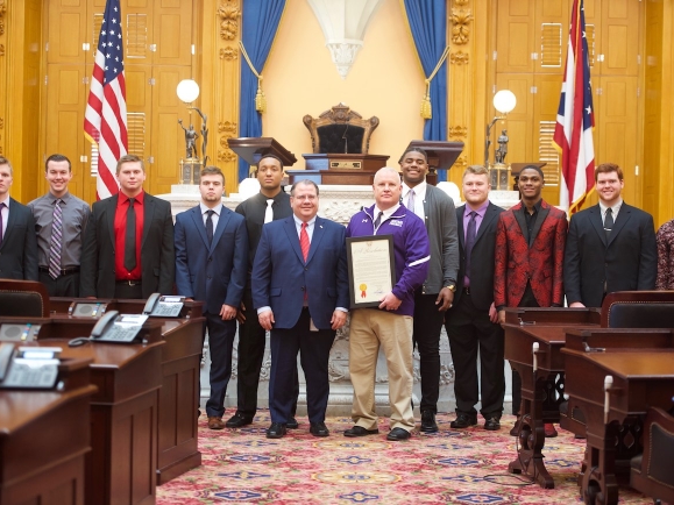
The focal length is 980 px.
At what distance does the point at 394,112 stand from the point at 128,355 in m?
9.42

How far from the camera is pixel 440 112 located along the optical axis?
40.7 feet

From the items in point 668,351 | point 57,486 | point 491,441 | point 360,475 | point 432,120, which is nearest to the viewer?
point 57,486

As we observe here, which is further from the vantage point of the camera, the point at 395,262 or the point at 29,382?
the point at 395,262

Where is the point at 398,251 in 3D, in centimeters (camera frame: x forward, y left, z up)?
(589, -37, 0)

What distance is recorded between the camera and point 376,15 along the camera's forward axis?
12612 millimetres

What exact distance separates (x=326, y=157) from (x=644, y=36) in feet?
22.7

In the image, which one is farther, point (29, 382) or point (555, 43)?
point (555, 43)

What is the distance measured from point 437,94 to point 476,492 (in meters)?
8.61

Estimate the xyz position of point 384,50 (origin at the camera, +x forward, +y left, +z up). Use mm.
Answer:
(12611, -617, 2612)

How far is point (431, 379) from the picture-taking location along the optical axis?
6.14 meters

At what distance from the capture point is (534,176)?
19.8ft

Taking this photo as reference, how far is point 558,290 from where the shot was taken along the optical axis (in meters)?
5.99

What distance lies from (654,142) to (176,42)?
6319 millimetres

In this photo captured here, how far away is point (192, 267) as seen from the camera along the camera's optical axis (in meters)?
6.09

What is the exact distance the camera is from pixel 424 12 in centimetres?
1242

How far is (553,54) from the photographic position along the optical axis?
1270 centimetres

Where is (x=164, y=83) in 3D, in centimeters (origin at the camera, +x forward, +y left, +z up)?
(1278, 225, 221)

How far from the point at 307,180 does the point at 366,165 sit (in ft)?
5.28

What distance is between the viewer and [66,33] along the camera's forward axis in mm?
12830

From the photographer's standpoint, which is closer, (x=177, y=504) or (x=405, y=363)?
(x=177, y=504)

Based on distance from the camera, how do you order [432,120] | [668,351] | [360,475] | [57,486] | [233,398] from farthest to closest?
[432,120]
[233,398]
[360,475]
[668,351]
[57,486]

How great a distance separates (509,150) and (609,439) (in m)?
9.23
